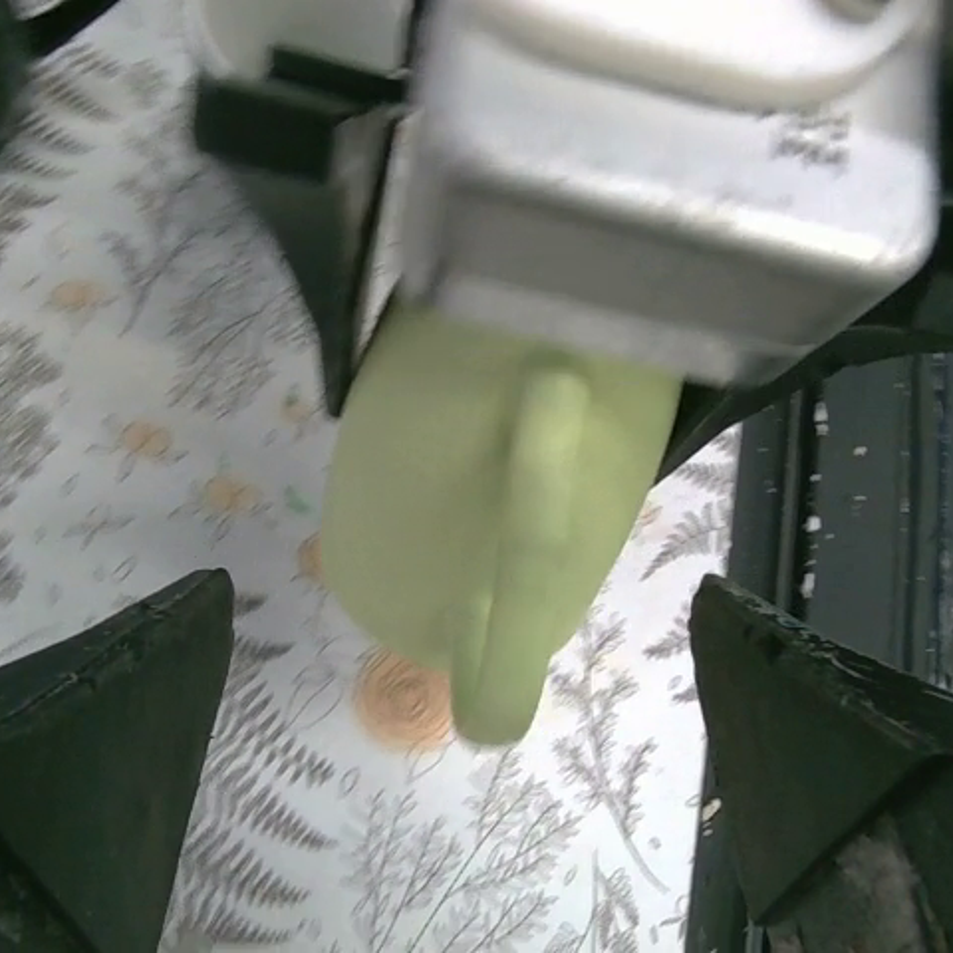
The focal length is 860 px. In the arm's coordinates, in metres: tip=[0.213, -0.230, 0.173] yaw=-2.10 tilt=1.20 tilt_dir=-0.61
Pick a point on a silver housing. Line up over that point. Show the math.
Silver housing: at (676, 179)
Where the gripper would land: (408, 640)
Offset right in the image ≈ -0.002 m
Offset up in the image ≈ 0.012 m
Image right, in the arm's axes = (cos(yaw), sin(yaw)) = (cos(-2.10), sin(-2.10)) = (-0.505, -0.863)
Image up, in the arm's axes = (-sin(yaw), cos(yaw)) = (0.863, -0.505)
Move = offset right × image right + offset up × image up = -0.002 × (-0.505, -0.863) + 0.012 × (0.863, -0.505) = (0.011, -0.004) m
New position = tip + move = (0.213, -0.230) + (0.011, -0.004) = (0.224, -0.234) m
Length of the move = √(0.011² + (-0.004)²) = 0.012 m
Already lined up (within 0.02 m)? 0.012 < 0.02, so yes
